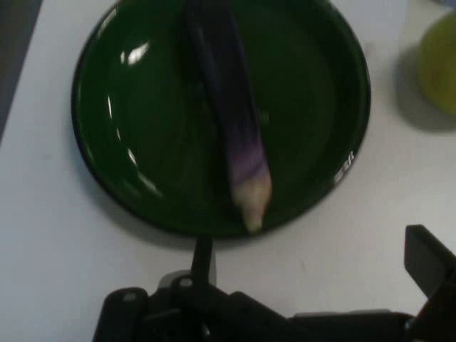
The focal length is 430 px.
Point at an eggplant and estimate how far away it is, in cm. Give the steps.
Position in the image: (231, 121)
Endpoints: (213, 117), (254, 108)
Span in pixels = sqrt((254 - 213)^2 + (117 - 108)^2) = 42 px
Physical span: about 3.1 cm
Distance from the camera = focal length * physical span / span in pixels = 430 * 3.1 / 42 = 31.7 cm
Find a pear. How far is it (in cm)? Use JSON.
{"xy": [438, 63], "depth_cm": 30.9}
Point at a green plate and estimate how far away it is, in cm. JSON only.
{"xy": [135, 143], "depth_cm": 33.5}
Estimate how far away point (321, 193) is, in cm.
29.6
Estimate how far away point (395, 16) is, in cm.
37.3
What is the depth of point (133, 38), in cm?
35.7
